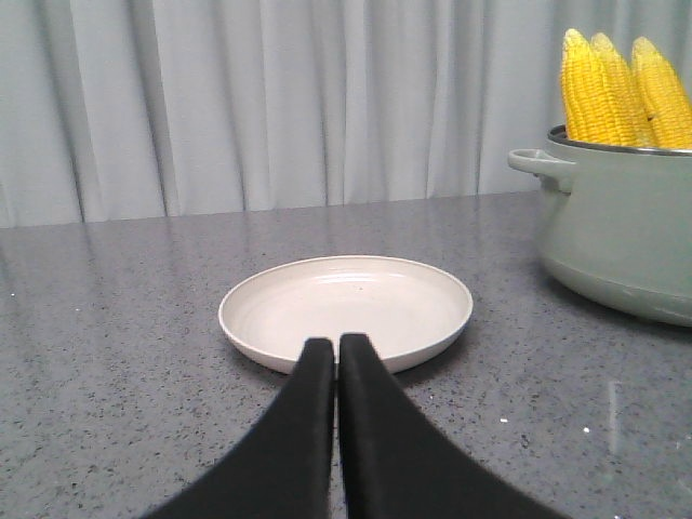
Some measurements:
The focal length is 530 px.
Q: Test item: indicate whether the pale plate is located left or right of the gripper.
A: Right
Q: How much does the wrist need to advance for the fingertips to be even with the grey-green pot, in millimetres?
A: 261mm
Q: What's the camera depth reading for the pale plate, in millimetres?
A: 450mm
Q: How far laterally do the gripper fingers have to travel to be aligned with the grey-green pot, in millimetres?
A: Right: 208mm
